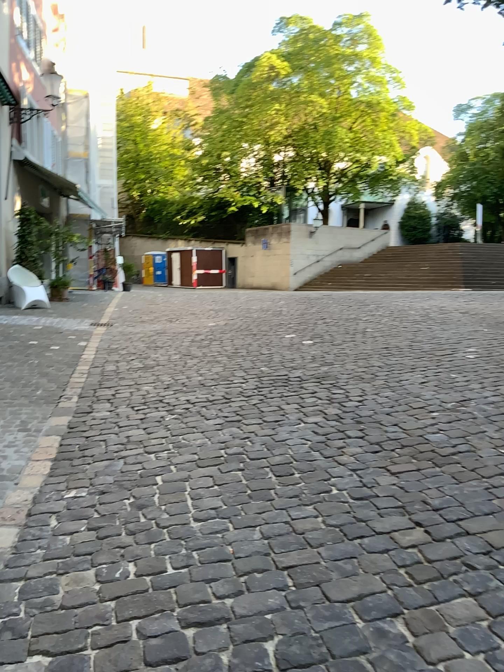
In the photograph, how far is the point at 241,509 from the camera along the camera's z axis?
284 cm

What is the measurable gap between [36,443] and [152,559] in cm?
179

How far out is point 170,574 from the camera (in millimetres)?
2273

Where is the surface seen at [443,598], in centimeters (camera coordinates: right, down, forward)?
(73, 102, 211)

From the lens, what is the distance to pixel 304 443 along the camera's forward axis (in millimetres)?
3758

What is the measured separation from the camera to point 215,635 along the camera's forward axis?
1.92 metres

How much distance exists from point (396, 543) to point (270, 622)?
30.6 inches

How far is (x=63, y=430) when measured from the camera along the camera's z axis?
4.10m

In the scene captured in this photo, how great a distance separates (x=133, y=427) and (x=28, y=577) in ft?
6.15

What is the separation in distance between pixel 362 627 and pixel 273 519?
2.74 ft

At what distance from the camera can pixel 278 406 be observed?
4570 millimetres

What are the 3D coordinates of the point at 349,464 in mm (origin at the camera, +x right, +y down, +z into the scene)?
(599, 829, 3398)

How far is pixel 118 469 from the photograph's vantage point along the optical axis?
3.36 m

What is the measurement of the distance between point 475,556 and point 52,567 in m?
1.79

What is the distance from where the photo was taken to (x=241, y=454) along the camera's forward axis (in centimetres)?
359

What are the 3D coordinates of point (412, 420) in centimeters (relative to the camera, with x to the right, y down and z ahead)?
(121, 69, 419)

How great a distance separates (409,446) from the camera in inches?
144
